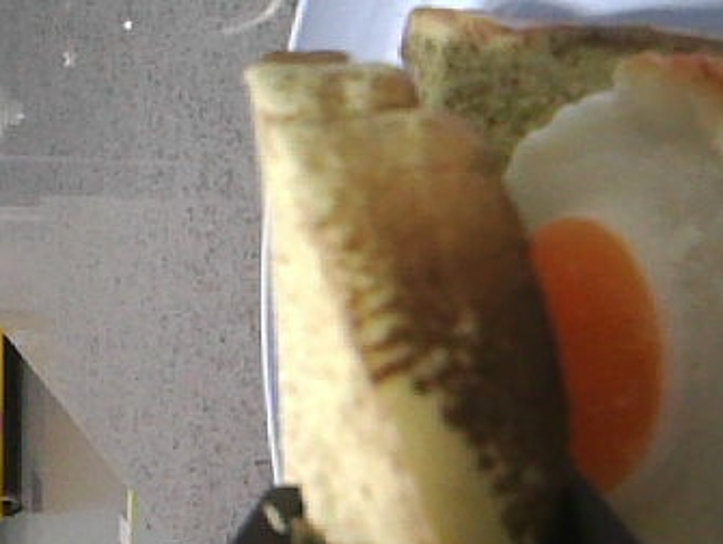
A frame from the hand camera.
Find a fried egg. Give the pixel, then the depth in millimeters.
column 696, row 361, 129 millimeters
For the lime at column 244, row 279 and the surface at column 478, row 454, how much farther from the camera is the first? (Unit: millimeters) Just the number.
No lime in view.
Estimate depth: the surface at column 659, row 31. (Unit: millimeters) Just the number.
145
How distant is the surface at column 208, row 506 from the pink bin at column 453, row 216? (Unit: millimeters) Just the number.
No pink bin visible.
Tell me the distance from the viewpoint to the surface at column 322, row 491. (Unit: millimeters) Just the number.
97
